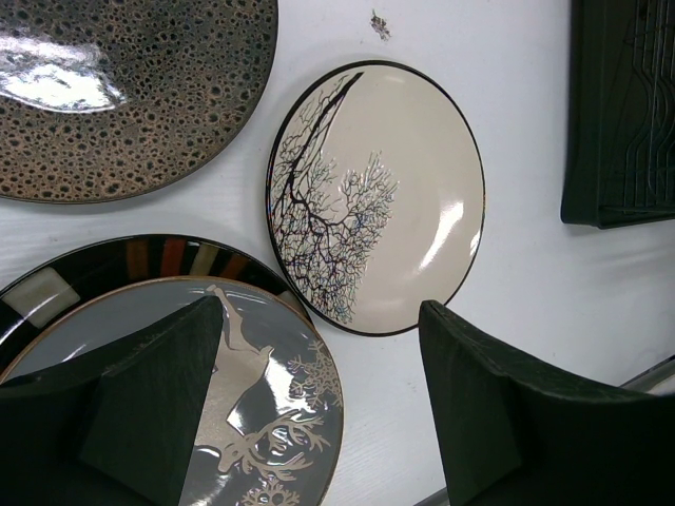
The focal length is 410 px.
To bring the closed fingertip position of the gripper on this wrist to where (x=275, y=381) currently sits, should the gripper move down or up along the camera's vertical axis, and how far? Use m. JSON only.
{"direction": "down", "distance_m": 0.067}

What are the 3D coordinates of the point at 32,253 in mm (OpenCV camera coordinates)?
(-167, -3, 226)

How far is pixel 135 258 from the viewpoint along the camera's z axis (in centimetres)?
23.4

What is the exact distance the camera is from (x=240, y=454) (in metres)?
0.276

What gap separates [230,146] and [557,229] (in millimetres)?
393

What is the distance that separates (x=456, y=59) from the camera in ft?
1.227

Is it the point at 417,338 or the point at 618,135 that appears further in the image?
the point at 618,135

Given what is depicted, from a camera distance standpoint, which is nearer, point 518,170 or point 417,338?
point 417,338

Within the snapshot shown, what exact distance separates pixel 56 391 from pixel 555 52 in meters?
0.539

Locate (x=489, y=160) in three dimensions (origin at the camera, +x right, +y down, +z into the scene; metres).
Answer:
(0.156, -0.098, 0.409)

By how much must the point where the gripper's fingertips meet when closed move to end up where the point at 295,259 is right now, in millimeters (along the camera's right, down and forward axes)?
(-21, -16, 141)

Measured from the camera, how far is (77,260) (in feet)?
0.713

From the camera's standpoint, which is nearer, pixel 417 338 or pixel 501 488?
pixel 501 488

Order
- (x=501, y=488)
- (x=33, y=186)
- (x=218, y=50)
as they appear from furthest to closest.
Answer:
(x=218, y=50) > (x=33, y=186) > (x=501, y=488)

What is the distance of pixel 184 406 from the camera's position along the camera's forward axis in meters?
0.115

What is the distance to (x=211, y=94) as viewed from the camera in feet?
0.832

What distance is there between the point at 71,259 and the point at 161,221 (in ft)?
0.190

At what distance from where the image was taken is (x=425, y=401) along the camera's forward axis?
1.297 ft

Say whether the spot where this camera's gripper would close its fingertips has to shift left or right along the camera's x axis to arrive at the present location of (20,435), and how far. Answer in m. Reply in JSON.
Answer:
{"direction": "left", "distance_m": 0.037}

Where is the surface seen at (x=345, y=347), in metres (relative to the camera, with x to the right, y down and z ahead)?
(0.010, 0.073, 0.340)

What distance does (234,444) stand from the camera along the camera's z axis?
10.79 inches

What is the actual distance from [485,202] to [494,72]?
13.5cm

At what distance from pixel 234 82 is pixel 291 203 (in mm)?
85

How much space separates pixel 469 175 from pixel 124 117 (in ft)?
0.907

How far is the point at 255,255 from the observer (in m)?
0.293

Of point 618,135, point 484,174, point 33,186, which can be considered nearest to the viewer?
point 33,186

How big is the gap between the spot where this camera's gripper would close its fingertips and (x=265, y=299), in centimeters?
12.2
